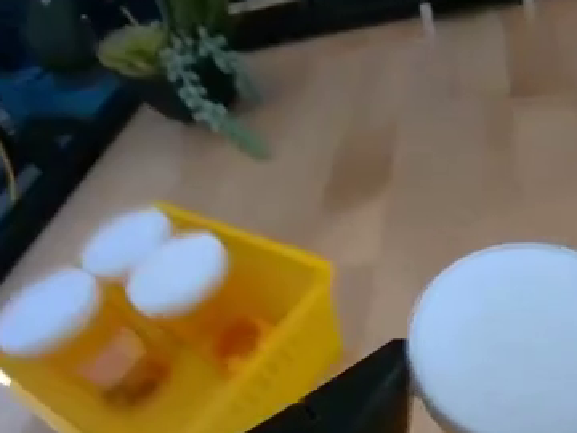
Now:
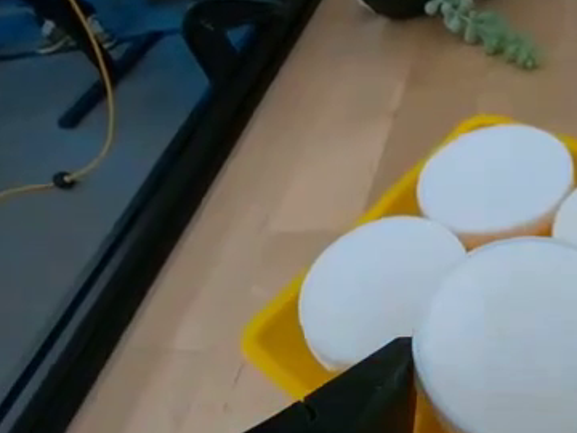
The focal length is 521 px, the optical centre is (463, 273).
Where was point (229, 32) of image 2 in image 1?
[58, 138]
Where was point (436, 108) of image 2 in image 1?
[193, 189]
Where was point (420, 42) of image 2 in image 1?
[199, 139]
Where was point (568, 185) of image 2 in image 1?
[158, 240]
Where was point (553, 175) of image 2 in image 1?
[154, 235]
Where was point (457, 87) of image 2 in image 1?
[212, 173]
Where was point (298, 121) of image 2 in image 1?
[97, 203]
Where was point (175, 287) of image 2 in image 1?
out of view
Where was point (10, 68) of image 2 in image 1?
out of view
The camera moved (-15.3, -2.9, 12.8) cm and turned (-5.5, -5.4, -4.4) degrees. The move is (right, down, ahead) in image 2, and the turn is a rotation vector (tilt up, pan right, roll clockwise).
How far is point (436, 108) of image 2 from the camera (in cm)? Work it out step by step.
Match in image 1: (193, 189)
Lens distortion: small
With the camera's turn undone = (193, 189) rotated by (5.5, 5.4, 4.4) degrees = (256, 123)
Parallax in x = 256 - 436 = -180 px
Pixels from centre = 256 - 463 = -207 px
Depth = (focal length · move right - pixels from centre · move ahead) / parallax = (521 · (-15.3) - (-207) · 12.8) / (-180) = (-7971.3 - (-2649.6)) / (-180) = -5321.7 / (-180) = 29.6 cm
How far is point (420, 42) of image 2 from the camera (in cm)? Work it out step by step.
Match in image 1: (199, 139)
Lens distortion: small
With the camera's turn undone = (199, 139) rotated by (5.5, 5.4, 4.4) degrees = (264, 73)
Parallax in x = 264 - 420 = -156 px
Pixels from centre = 264 - 463 = -199 px
Depth = (focal length · move right - pixels from centre · move ahead) / parallax = (521 · (-15.3) - (-199) · 12.8) / (-156) = (-7971.3 - (-2547.2)) / (-156) = -5424.1 / (-156) = 34.8 cm
